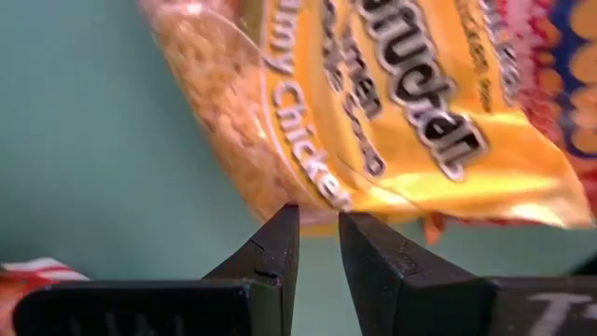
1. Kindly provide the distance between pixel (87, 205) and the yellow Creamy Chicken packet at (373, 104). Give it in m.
0.154 m
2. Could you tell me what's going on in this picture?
A gripper with two black fingers is reaching toward a shiny yellow packet of creamy chicken noodles on a plain grey-green surface. Other colourful packaging shows at the right edge, and something red and white sits in the lower left corner. The view is close up and somewhat blurry.
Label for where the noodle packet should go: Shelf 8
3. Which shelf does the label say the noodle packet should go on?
Shelf 8
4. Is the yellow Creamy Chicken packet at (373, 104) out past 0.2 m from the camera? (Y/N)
N
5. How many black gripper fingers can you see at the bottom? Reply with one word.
Two
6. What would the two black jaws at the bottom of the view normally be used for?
Gripping and picking up objects
